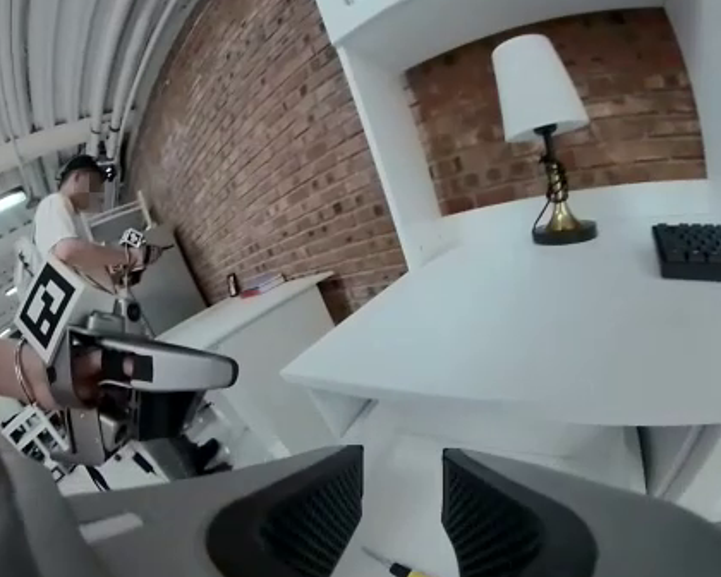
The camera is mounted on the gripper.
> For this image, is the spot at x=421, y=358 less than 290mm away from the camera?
Yes
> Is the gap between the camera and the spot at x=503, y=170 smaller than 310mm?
No
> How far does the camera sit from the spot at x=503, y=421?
259mm
